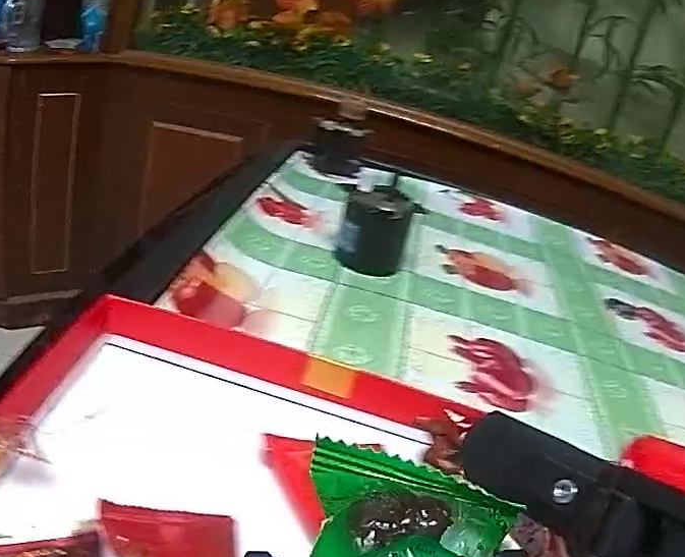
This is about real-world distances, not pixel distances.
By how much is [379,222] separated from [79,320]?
0.881 ft

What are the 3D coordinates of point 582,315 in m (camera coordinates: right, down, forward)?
(0.225, 0.029, 0.562)

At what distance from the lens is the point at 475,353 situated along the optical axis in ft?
1.45

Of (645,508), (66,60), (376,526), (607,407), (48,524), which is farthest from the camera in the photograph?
(66,60)

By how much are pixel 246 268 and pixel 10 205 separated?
1231mm

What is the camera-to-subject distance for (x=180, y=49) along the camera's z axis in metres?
1.43

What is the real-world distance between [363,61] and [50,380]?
132.2cm

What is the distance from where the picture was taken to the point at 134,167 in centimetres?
151.3

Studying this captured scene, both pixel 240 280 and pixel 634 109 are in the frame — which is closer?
pixel 240 280

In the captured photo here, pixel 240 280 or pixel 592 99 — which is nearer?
pixel 240 280

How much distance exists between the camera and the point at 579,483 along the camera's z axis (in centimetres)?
10.8

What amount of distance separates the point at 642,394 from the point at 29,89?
1421 millimetres

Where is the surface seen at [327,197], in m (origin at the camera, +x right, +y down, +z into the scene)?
(-0.017, -0.087, 0.668)

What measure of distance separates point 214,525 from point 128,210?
1.47m

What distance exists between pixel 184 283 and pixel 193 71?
1124 millimetres

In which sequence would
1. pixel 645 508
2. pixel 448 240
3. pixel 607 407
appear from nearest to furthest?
pixel 645 508 → pixel 607 407 → pixel 448 240

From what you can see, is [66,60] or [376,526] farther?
[66,60]

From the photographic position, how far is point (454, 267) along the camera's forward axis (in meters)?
0.58

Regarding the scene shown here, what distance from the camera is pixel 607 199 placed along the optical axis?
1424mm

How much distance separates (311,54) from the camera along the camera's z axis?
1.43m

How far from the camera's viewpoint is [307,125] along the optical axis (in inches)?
56.48

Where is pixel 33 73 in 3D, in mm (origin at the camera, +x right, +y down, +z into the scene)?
(-724, -513, 1308)

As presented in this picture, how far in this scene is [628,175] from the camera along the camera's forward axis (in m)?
1.45
